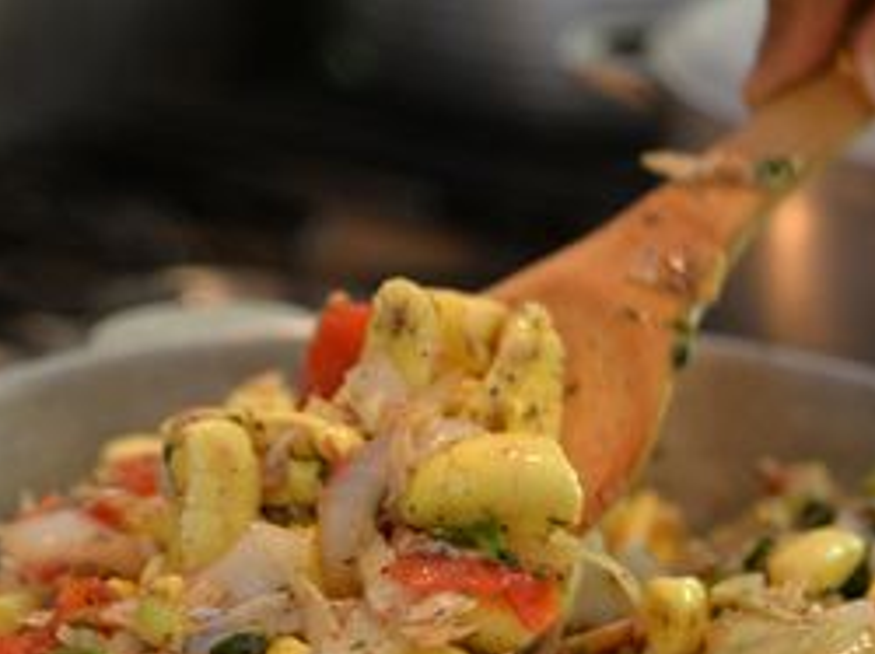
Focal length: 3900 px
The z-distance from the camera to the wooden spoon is 77.7 cm.
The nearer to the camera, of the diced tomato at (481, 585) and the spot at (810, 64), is the diced tomato at (481, 585).
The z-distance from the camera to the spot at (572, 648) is 72.7 cm.
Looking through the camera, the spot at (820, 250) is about 90.9 cm away.
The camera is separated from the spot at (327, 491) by 70.9 cm.
